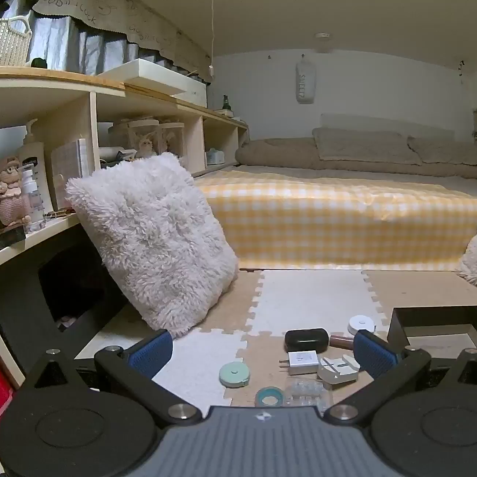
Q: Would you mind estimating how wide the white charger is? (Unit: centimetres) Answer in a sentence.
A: The white charger has a width of 3.7 centimetres.
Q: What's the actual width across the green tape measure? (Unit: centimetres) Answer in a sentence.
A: The physical width of the green tape measure comes out to 5.0 centimetres.
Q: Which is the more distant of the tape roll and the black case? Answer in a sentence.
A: Comparing the tape roll with the black case, the object at greater depth is the black case.
